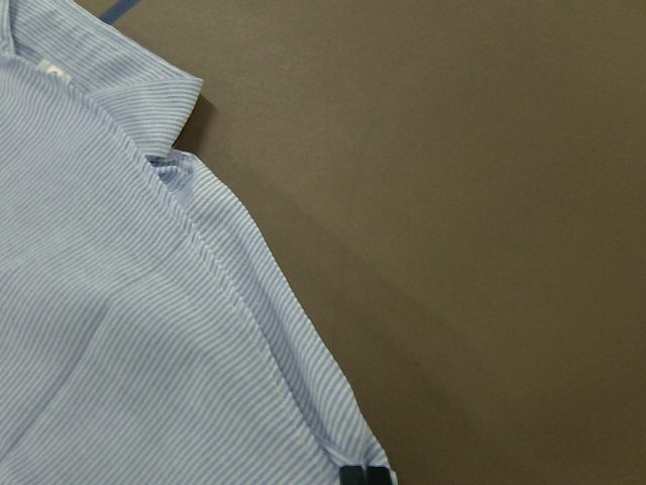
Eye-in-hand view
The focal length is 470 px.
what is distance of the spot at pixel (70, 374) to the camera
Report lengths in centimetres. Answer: The depth is 20.1 centimetres.
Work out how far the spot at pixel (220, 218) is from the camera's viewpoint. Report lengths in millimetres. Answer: Estimated at 221 millimetres.
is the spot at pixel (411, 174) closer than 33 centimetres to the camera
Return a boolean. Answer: true
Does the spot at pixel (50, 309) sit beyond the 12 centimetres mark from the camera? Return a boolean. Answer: true
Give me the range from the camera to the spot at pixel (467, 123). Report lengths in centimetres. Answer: I'd estimate 22.2 centimetres.
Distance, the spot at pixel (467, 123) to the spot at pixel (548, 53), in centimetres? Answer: I get 5.4 centimetres.
